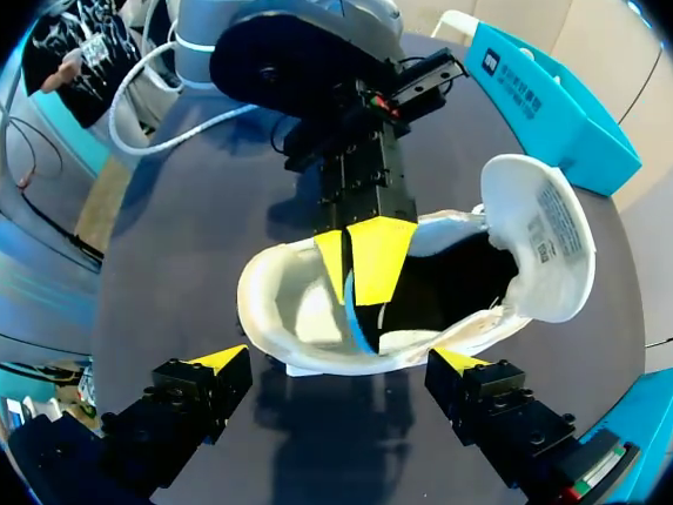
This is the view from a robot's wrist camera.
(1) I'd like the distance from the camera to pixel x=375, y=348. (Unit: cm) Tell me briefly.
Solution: Roughly 11.6 centimeters.
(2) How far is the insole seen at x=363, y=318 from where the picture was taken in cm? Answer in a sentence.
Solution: Its depth is about 11.0 centimeters.
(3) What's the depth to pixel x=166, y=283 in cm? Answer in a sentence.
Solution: I'd estimate 21.8 centimeters.
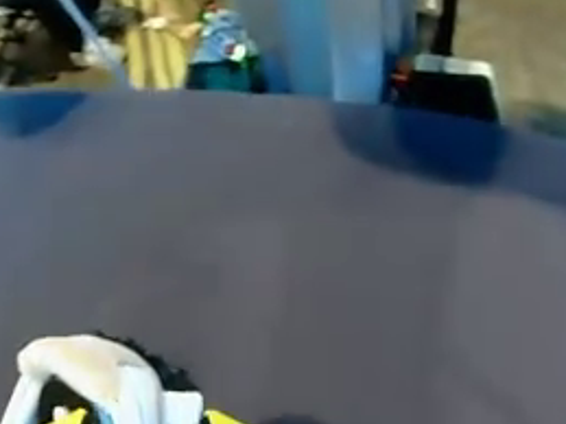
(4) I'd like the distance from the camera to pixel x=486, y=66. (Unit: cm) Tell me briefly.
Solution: Roughly 102.0 centimeters.
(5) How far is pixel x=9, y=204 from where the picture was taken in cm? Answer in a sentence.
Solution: Its depth is about 39.5 centimeters.
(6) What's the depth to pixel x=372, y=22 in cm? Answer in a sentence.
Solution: I'd estimate 69.2 centimeters.
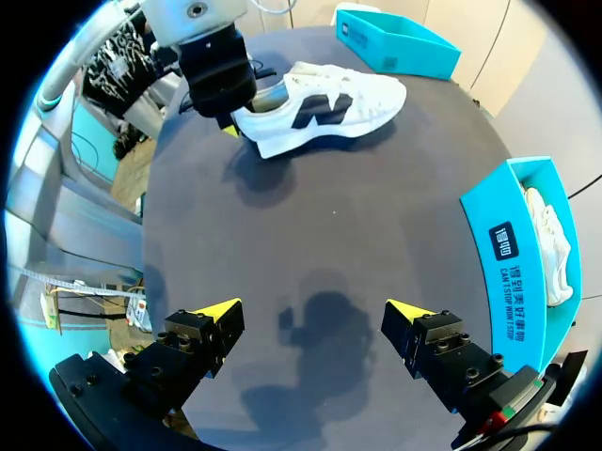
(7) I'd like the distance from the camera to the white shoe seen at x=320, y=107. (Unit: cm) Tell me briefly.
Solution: Roughly 25.9 centimeters.
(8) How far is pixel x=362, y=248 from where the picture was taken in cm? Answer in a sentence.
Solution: Its depth is about 28.6 centimeters.
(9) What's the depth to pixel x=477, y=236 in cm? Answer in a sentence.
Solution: I'd estimate 26.8 centimeters.
